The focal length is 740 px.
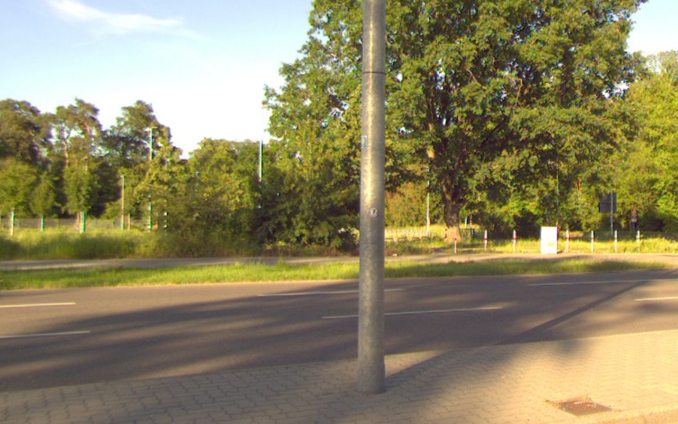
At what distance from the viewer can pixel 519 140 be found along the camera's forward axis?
1717 inches

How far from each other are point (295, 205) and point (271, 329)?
60.2ft

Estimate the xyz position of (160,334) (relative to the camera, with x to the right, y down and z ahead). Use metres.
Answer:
(-1.96, 1.33, 8.71)

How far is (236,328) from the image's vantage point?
9075 mm

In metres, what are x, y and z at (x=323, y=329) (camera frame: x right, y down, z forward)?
(-0.16, 1.34, 8.87)

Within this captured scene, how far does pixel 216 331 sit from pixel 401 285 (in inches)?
234

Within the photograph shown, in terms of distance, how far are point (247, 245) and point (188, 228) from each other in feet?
6.60

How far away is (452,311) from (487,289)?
134 inches

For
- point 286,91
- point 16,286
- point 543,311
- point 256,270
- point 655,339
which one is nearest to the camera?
point 655,339

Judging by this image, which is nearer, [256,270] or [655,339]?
[655,339]

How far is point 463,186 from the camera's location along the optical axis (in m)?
43.0

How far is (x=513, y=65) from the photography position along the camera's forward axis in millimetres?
39388

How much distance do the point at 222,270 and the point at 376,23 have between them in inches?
494

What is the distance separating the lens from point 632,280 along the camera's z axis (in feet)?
51.0

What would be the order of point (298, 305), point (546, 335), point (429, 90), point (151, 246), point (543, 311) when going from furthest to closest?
point (429, 90), point (151, 246), point (298, 305), point (543, 311), point (546, 335)

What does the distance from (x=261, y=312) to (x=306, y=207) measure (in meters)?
16.1

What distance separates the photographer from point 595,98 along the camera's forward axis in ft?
125

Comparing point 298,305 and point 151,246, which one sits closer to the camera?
point 298,305

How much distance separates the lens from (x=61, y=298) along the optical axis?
1242cm

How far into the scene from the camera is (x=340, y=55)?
1638 inches

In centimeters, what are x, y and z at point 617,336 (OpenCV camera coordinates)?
(288, 125, 736)

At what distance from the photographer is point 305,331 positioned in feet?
28.6

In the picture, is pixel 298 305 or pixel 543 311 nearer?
pixel 543 311
